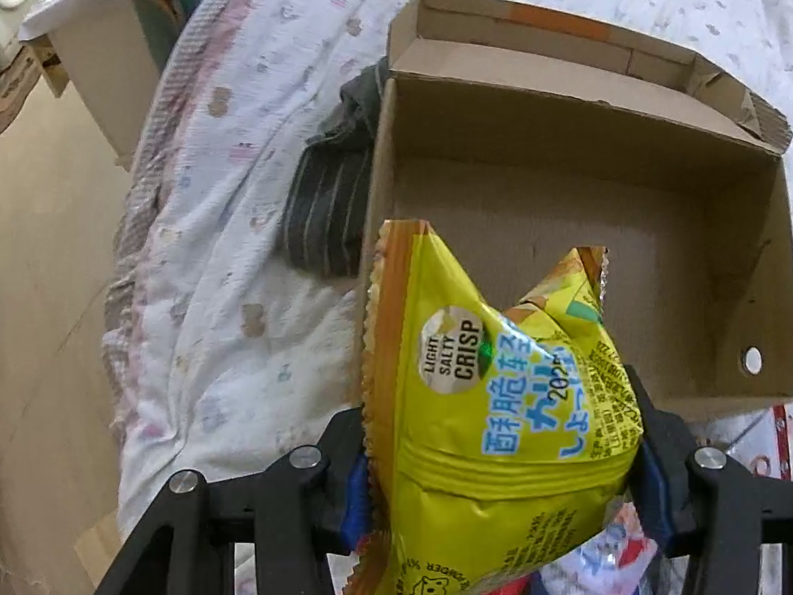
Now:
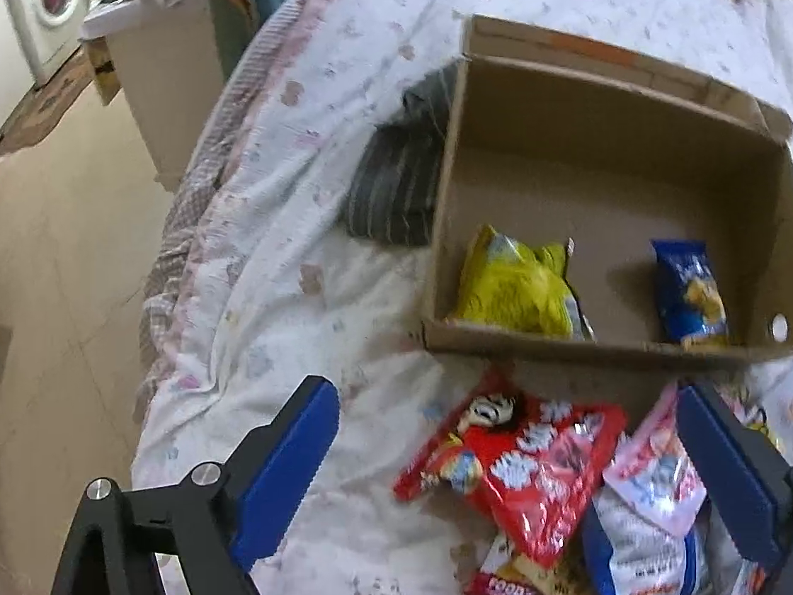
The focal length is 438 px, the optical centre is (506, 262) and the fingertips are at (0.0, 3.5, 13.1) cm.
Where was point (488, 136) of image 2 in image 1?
[430, 146]
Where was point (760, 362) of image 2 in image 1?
[725, 416]
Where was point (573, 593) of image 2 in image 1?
out of view
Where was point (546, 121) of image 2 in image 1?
[495, 131]
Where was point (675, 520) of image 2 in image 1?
[616, 588]
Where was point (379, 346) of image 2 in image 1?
[325, 398]
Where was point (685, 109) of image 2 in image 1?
[664, 117]
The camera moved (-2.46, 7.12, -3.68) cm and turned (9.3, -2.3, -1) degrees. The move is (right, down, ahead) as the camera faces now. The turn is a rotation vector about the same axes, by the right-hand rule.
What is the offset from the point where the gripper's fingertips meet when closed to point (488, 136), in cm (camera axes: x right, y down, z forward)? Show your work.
Same point in image 1: (430, 146)
Lens distortion: small
Corrected for the turn = (430, 146) rotated by (-9.3, 2.3, 1) degrees = (451, 219)
Shift in y = 219 - 136 = 83 px
Pixels from centre = 219 - 262 = -43 px
Depth = (focal length * move down - pixels from centre * move ahead) / shift = (438 * 7.12 - (-43) * (-3.68)) / 83 = (3118.56 - 158.24) / 83 = 2960.32 / 83 = 35.7 cm
Right of the camera: about -1.5 cm
Down from the camera: about -10.6 cm
Offset = (right, down, depth) - fingertips = (-1.5, -10.6, 35.7) - (0.0, 3.5, 13.1) = (-1.5, -14.1, 22.6) cm
Is that point where the fingertips would close? no
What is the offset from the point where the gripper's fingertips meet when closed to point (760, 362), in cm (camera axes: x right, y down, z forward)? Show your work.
Same point in image 1: (725, 416)
Lens distortion: large, but it mostly cancels out here
Corrected for the turn = (725, 416) rotated by (-9.3, 2.3, 1) degrees = (762, 511)
Shift in y = 511 - 362 = 149 px
Pixels from centre = 511 - 262 = 249 px
Depth = (focal length * move down - pixels from centre * move ahead) / shift = (438 * 7.12 - 249 * (-3.68)) / 149 = (3118.56 - (-916.32)) / 149 = 4034.88 / 149 = 27.1 cm
Right of the camera: about 18.3 cm
Down from the camera: about 7.2 cm
Offset = (right, down, depth) - fingertips = (18.3, 7.2, 27.1) - (0.0, 3.5, 13.1) = (18.3, 3.7, 14.0) cm
Is that point where the fingertips would close? no
